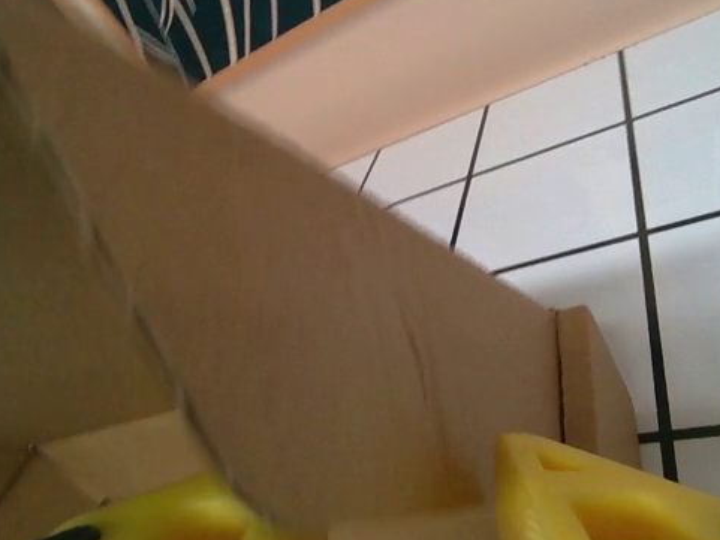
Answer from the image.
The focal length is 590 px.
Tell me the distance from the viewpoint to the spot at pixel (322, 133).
54.6 cm
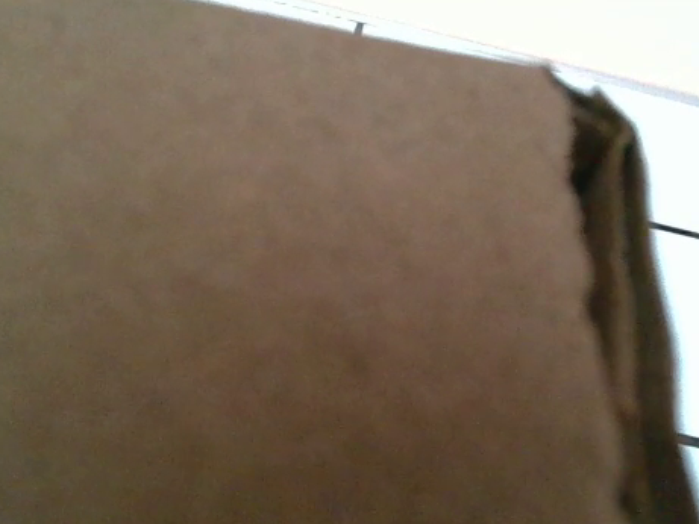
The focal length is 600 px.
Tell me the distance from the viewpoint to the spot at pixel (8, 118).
23.8 cm
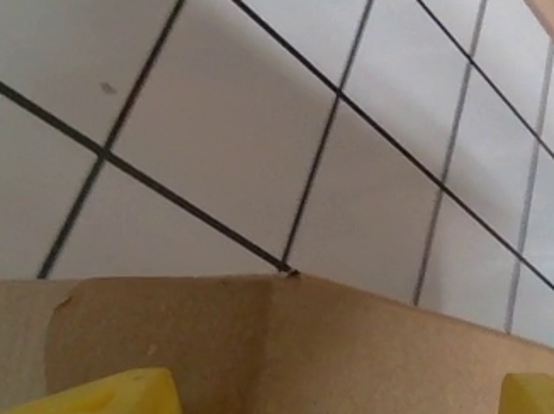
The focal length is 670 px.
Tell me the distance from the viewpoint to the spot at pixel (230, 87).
30.4 cm
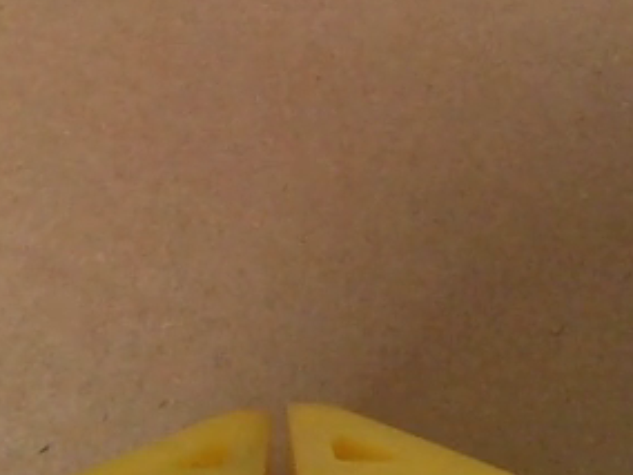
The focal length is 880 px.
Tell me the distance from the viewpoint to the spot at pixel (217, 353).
12.2 cm
